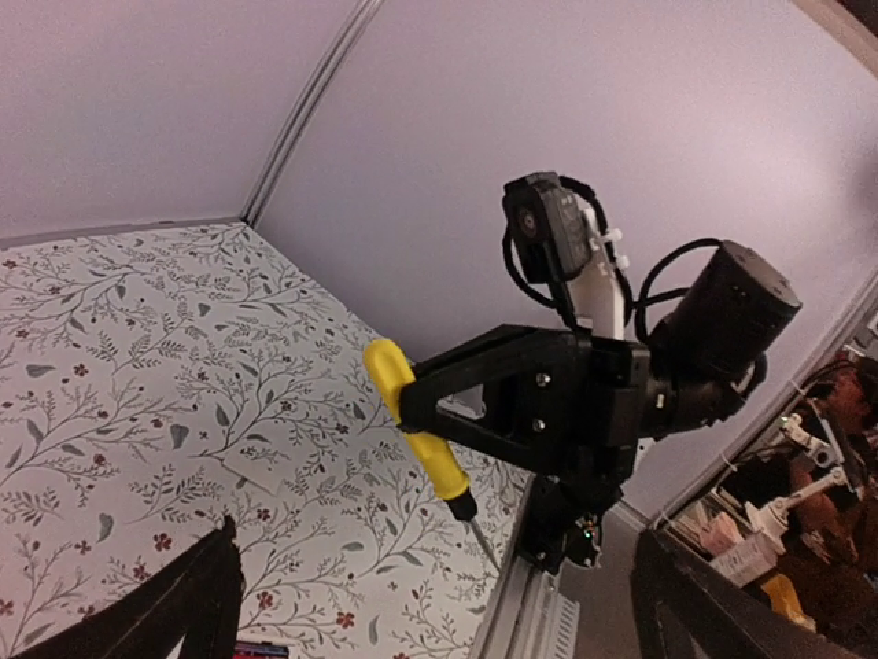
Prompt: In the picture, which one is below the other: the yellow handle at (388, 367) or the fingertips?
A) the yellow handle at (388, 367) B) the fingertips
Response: B

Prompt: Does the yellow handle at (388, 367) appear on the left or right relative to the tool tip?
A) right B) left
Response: B

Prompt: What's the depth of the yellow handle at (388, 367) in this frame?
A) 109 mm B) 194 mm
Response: B

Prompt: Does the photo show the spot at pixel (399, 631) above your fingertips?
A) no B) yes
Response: A

